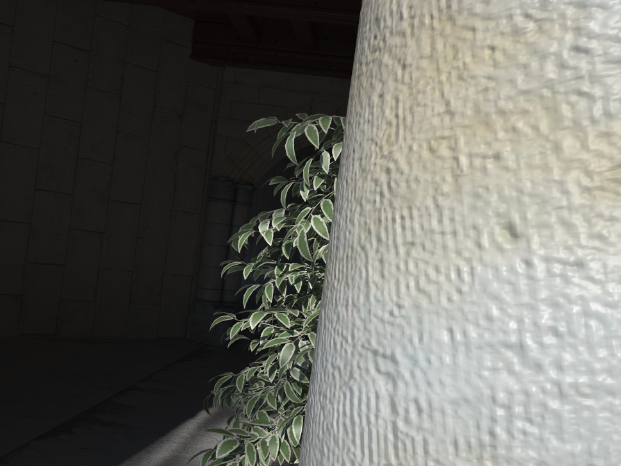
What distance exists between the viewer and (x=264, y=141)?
5984 millimetres

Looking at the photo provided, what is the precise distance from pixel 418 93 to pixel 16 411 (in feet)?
12.2

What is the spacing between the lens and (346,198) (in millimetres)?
251

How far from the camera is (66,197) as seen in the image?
535 cm

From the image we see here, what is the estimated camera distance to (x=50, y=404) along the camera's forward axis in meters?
3.49

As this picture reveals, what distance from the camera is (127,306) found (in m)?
5.74

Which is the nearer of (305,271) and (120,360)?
(305,271)

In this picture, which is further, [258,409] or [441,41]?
[258,409]

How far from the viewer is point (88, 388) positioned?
390 cm

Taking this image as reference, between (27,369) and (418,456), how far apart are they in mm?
4609

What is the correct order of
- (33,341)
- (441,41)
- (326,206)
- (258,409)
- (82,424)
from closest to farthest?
(441,41), (326,206), (258,409), (82,424), (33,341)

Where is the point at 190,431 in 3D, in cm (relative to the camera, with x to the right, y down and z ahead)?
(-72, 118, 335)

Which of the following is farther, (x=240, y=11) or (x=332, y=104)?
(x=332, y=104)

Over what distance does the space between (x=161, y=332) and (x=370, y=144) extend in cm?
604

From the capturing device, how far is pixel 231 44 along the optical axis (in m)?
5.94

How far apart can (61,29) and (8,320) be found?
2689 mm

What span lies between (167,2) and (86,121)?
152 cm

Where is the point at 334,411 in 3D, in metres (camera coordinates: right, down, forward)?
(0.01, 0.07, 0.23)

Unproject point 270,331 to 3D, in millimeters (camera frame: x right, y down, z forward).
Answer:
(-104, 253, 1456)

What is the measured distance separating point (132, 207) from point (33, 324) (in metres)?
1.43

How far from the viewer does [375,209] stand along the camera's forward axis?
22 centimetres

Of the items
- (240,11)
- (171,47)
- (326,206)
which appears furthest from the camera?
(171,47)

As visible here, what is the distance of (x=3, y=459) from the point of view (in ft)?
8.68
